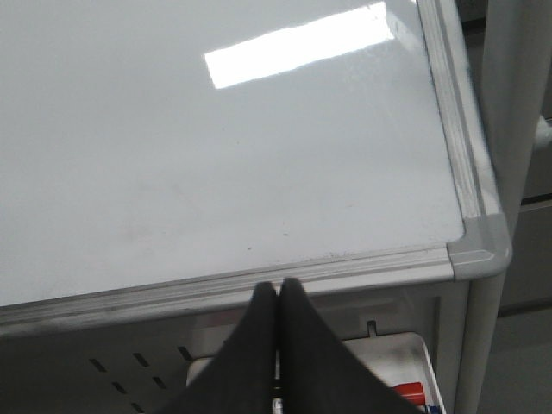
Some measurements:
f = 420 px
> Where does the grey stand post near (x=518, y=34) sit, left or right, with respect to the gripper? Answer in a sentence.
The grey stand post near (x=518, y=34) lies to the gripper's right.
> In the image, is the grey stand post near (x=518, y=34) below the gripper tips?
No.
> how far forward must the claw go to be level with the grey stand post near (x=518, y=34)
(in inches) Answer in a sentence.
In the gripper's forward direction, the gap from the tips to the grey stand post near (x=518, y=34) measures 4in.
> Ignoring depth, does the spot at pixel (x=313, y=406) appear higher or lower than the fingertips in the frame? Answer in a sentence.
The spot at pixel (x=313, y=406) is lower in the frame.
